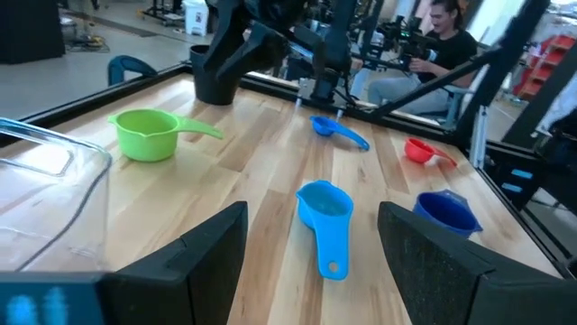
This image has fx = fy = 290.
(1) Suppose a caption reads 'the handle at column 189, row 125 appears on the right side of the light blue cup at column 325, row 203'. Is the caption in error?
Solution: Yes
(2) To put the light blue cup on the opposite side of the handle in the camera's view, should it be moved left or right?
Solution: Left
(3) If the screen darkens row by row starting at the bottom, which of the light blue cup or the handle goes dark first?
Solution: The light blue cup
